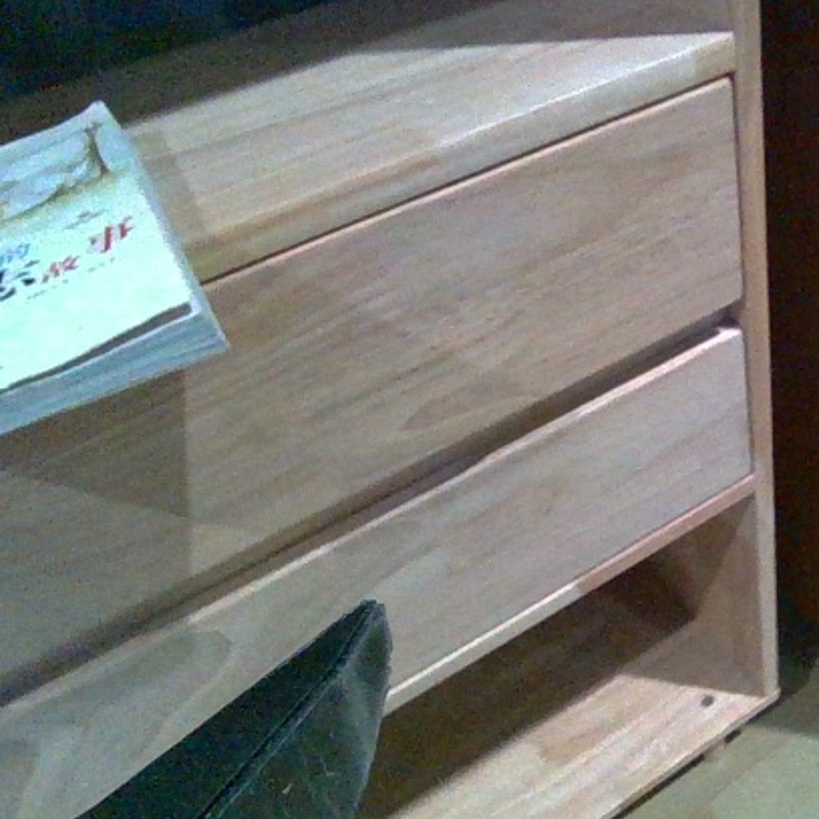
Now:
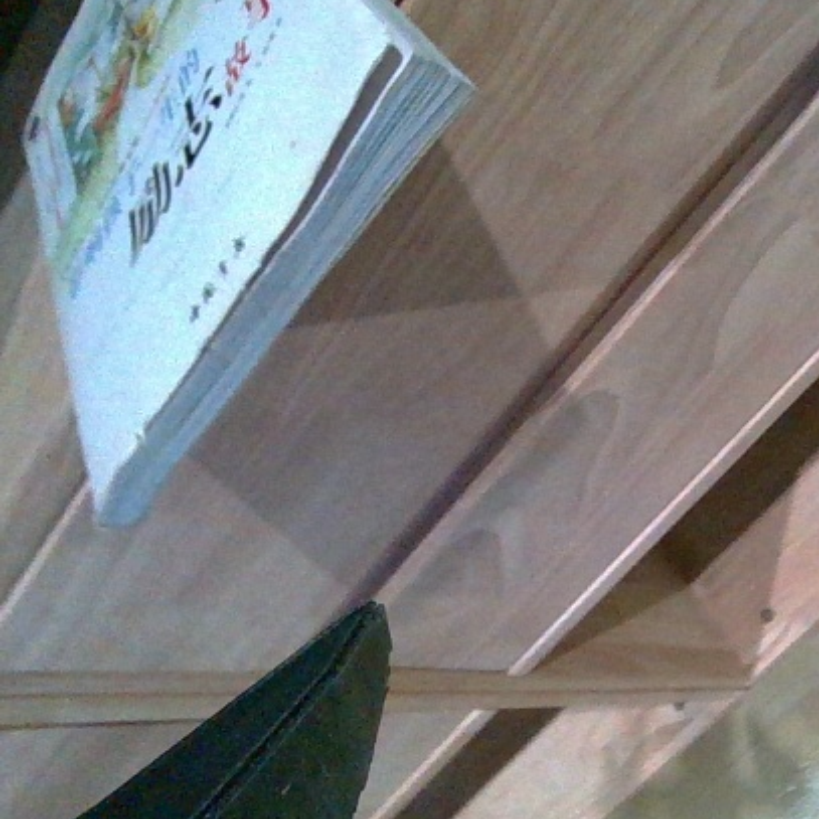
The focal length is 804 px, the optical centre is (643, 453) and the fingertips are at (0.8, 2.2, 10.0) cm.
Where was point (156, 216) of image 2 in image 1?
out of view
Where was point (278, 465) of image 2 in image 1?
out of view
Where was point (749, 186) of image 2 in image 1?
[408, 507]
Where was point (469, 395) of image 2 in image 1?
[91, 588]
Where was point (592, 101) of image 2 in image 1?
[310, 400]
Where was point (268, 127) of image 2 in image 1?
[66, 311]
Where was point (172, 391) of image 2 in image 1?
out of view
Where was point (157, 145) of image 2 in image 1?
out of view
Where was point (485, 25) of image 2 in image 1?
[255, 322]
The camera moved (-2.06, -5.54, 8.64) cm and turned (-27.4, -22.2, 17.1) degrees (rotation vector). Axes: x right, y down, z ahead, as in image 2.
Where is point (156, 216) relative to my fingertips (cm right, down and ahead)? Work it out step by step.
In image 1: out of view, so can't triangulate
Depth ~ 21.6 cm
Right of the camera = (x - centre x) * depth / focal length = (156 - 643) * 21.6 / 804 = -13.1 cm
Down from the camera = (y - centre y) * depth / focal length = (216 - 453) * 21.6 / 804 = -6.4 cm
Offset = (right, down, depth) - fingertips = (-13.1, -6.4, 21.6) - (0.8, 2.2, 10.0) = (-13.9, -8.6, 11.6) cm
Between the fingers? no
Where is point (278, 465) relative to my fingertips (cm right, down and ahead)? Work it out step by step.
In image 1: out of view, so can't triangulate
Depth ~ 30.3 cm
Right of the camera ~ -13.9 cm
Down from the camera ~ 0.5 cm
Offset = (right, down, depth) - fingertips = (-13.9, 0.5, 30.3) - (0.8, 2.2, 10.0) = (-14.7, -1.7, 20.3) cm
Between the fingers? no
